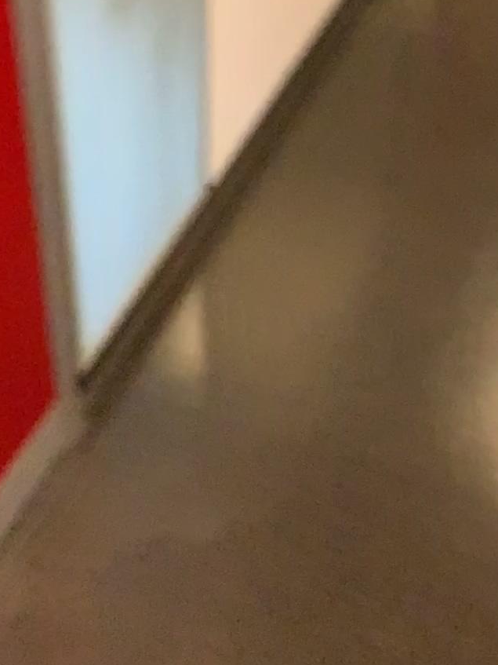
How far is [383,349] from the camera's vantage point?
1.97m

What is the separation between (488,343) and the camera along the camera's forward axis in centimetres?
198

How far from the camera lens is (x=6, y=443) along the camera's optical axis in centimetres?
165

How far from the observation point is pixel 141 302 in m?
1.98

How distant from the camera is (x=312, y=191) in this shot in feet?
7.39

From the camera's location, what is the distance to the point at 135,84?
1.72 meters

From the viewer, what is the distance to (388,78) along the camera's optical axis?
8.27 feet

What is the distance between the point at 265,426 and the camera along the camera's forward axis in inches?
73.1

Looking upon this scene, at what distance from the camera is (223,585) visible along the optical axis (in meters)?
1.66

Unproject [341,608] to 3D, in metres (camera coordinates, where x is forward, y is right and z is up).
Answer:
(1.64, 0.12, -0.35)
